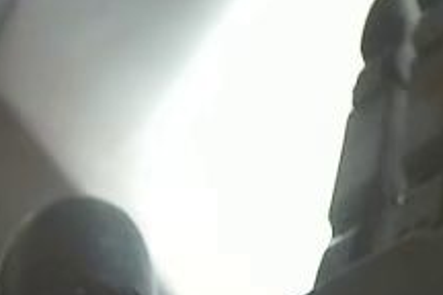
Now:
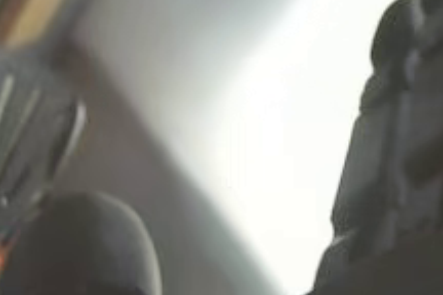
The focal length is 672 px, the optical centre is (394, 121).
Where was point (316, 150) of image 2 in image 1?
[235, 188]
